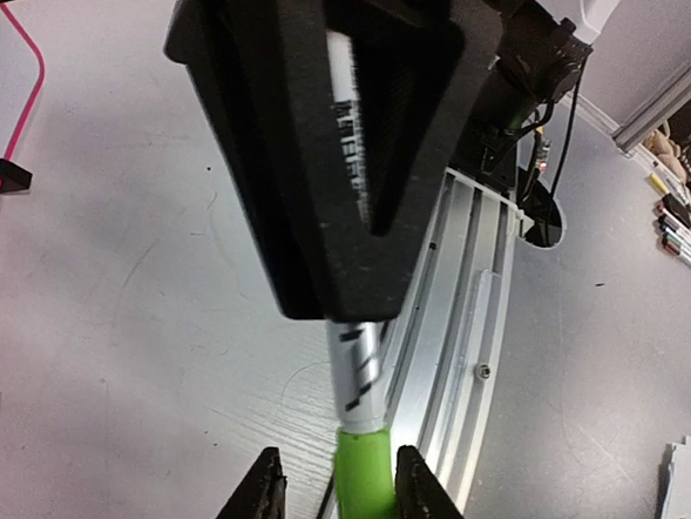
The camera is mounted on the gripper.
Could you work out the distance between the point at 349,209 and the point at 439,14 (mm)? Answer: 48 mm
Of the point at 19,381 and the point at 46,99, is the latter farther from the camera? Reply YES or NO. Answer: YES
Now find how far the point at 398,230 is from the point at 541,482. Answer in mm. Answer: 282 mm
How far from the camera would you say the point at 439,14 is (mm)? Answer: 72 mm
